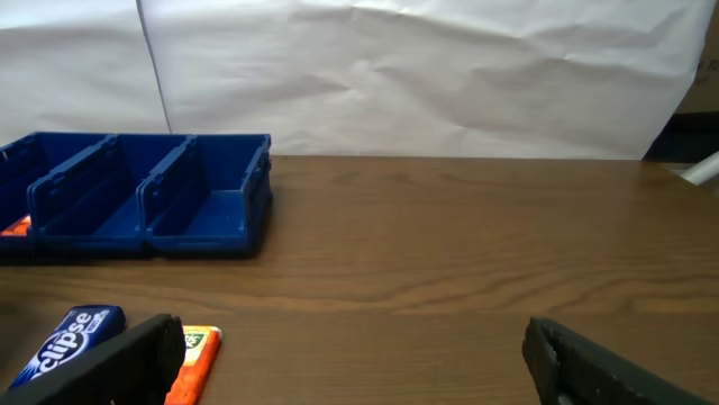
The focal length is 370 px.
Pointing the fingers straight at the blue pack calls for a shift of 201 mm to the left and 133 mm down.
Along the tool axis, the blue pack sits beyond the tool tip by 124 mm.
